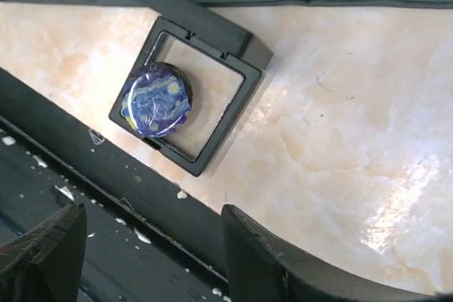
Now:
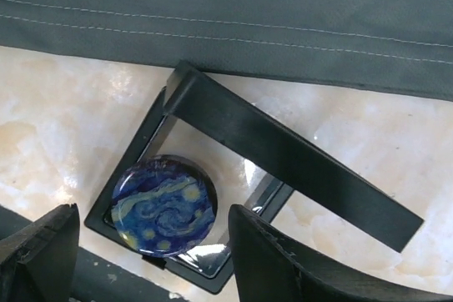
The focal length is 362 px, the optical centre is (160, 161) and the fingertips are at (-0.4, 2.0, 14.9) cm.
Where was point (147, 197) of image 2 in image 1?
[144, 91]
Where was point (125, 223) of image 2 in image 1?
[129, 110]
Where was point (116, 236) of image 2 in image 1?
[125, 123]
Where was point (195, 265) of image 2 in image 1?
[181, 151]
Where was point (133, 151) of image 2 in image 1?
[139, 62]
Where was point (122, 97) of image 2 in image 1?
[137, 30]
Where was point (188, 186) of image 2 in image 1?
[171, 83]
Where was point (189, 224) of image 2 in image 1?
[171, 111]
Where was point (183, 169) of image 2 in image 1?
[168, 71]
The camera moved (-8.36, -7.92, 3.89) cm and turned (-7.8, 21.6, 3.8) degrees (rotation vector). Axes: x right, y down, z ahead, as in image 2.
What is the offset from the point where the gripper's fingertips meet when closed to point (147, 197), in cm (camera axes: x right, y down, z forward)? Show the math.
In image 1: (144, 91)
Lens distortion: small
Without the rotation = (144, 91) rotated by (7.8, -21.6, -3.8) degrees = (-13, 34)
Shift in y = 34 - 197 = -163 px
Pixels from centre = 34 - 161 = -127 px
Depth = (focal length * move down - pixels from centre * move ahead) / shift = (362 * (-7.92) - (-127) * 3.89) / (-163) = (-2867.04 - (-494.03)) / (-163) = -2373.01 / (-163) = 14.6 cm
Right of the camera = (x - centre x) * depth / focal length = (147 - 160) * 14.6 / 362 = -0.5 cm
Down from the camera = (y - centre y) * depth / focal length = (197 - 161) * 14.6 / 362 = 1.5 cm
From the fingertips = (right, down, depth) - fingertips = (-0.5, 1.5, 14.6) - (-0.4, 2.0, 14.9) = (-0.1, -0.5, -0.3) cm
Between the fingers? yes
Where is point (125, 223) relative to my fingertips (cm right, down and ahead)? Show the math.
In image 1: (129, 110)
Lens distortion: small
Without the rotation = (129, 110) rotated by (7.8, -21.6, -3.8) degrees = (-30, 56)
Shift in y = 56 - 223 = -167 px
Pixels from centre = 56 - 161 = -105 px
Depth = (focal length * move down - pixels from centre * move ahead) / shift = (362 * (-7.92) - (-105) * 3.89) / (-167) = (-2867.04 - (-408.45)) / (-167) = -2458.59 / (-167) = 14.7 cm
Right of the camera = (x - centre x) * depth / focal length = (125 - 160) * 14.7 / 362 = -1.4 cm
Down from the camera = (y - centre y) * depth / focal length = (223 - 161) * 14.7 / 362 = 2.5 cm
From the fingertips = (right, down, depth) - fingertips = (-1.4, 2.5, 14.7) - (-0.4, 2.0, 14.9) = (-1.0, 0.5, -0.2) cm
Between the fingers? yes
